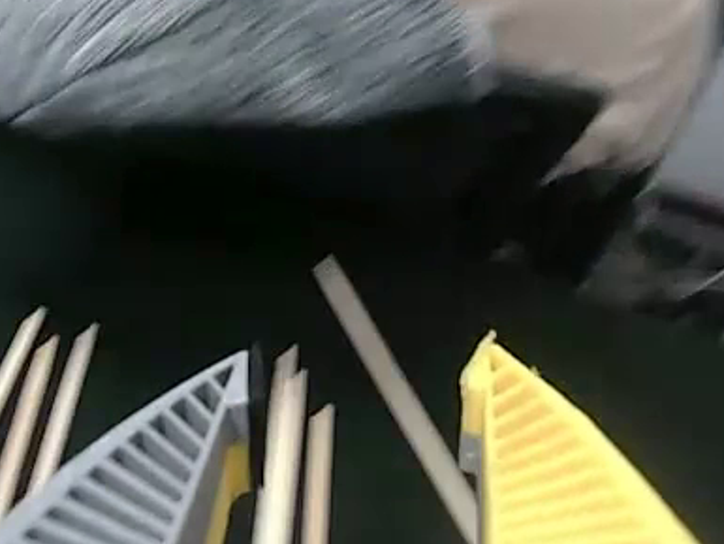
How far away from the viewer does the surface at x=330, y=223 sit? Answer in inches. 22.8in.
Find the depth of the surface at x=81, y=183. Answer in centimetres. 57.2cm.
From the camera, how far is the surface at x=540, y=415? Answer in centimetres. 11.8cm.
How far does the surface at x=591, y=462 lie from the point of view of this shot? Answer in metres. 0.107m.
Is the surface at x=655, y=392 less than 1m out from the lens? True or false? True.
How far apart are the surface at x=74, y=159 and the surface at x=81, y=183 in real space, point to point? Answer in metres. 0.026m.
